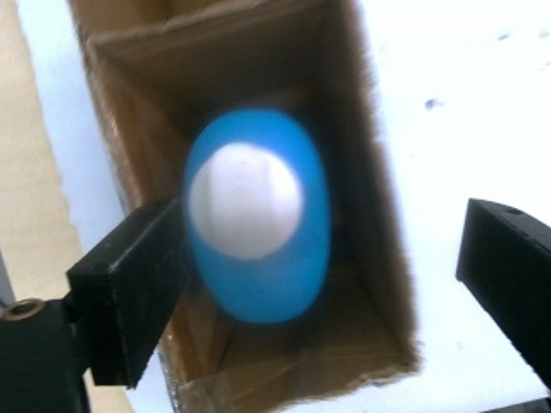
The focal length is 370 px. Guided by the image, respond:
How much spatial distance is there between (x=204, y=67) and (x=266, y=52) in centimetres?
3.2

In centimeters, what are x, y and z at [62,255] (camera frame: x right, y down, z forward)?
(-17.8, 4.1, 31.6)

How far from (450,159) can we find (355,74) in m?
0.185

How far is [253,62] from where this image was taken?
20.0 cm

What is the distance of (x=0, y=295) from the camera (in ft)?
3.023

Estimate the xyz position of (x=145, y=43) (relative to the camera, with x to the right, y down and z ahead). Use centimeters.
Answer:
(-4.9, -6.1, 14.1)

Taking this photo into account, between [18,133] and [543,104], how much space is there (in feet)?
1.392

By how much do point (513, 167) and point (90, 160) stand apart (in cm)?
33.3

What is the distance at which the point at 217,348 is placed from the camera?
188 millimetres

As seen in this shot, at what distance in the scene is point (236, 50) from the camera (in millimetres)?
176

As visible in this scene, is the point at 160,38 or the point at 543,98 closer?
the point at 160,38

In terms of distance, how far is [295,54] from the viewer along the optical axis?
0.207m

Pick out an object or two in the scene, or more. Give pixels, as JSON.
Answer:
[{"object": "open blue cardboard box", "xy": [371, 214]}, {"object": "blue white-capped plastic bottle", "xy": [257, 214]}]

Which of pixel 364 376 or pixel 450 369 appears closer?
pixel 364 376

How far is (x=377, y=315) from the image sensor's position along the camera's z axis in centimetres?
19.3

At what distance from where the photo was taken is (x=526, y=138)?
0.286 m

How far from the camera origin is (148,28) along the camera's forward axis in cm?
13.4

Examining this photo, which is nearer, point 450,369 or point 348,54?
point 348,54
